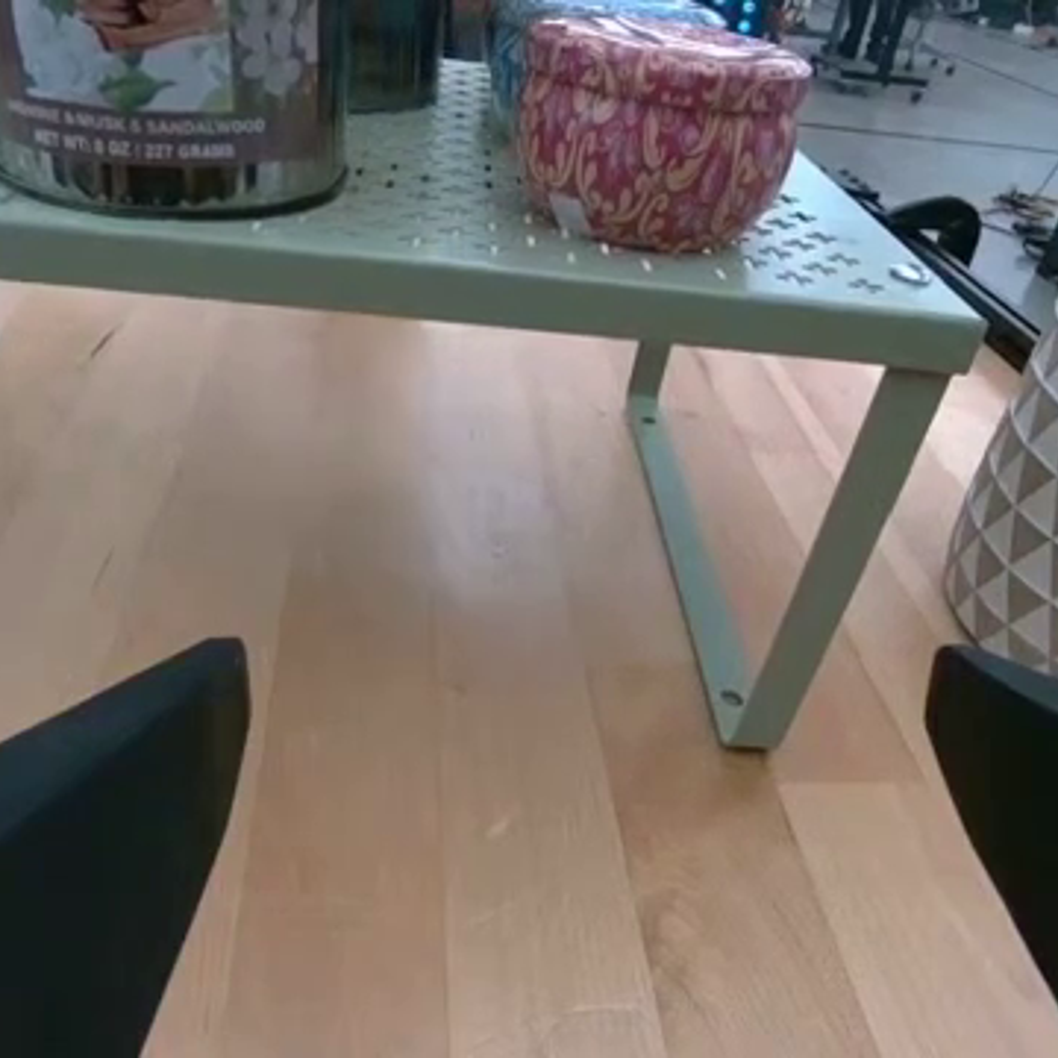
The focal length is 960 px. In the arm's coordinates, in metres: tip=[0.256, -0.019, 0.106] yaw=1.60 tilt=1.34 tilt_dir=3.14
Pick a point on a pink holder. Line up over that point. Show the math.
Pink holder: pixel (662, 101)
Where the gripper would land: below the picture
Offset right in the picture: about 0.013 m
Offset up in the picture: about 0.120 m
Picture right, in the arm's axes = (cos(yaw), sin(yaw)) = (cos(1.60), sin(1.60)) = (-0.029, 1.000)
Picture up, in the arm's axes = (-sin(yaw), cos(yaw)) = (-1.000, -0.029)
Move = offset right * picture right + offset up * picture up = 0.013 * (-0.029, 1.000) + 0.120 * (-1.000, -0.029) = (-0.120, 0.010) m
Target = tip + move = (0.256, -0.019) + (-0.120, 0.010) = (0.136, -0.009) m
Distance to move = sqrt((-0.120)^2 + 0.010^2) = 0.120 m
Lined up to begin with (within 0.02 m)? 0.120 >= 0.02, so no
